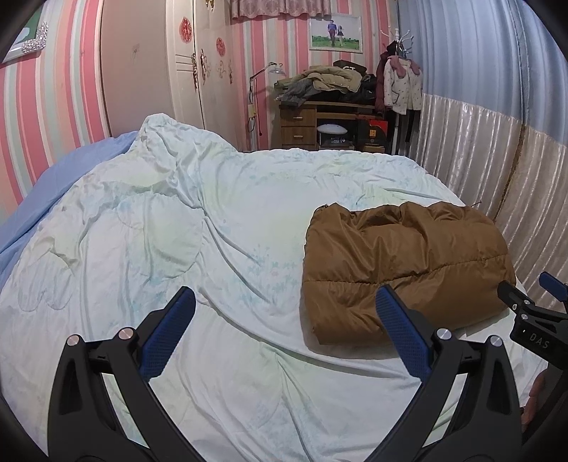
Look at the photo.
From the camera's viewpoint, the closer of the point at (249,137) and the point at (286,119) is the point at (286,119).
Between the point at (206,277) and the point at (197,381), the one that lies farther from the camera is the point at (206,277).
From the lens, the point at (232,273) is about fifty-three centimetres away.
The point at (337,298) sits thirty-five centimetres from the camera.
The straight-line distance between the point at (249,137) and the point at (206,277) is two hundred thirty-four centimetres.
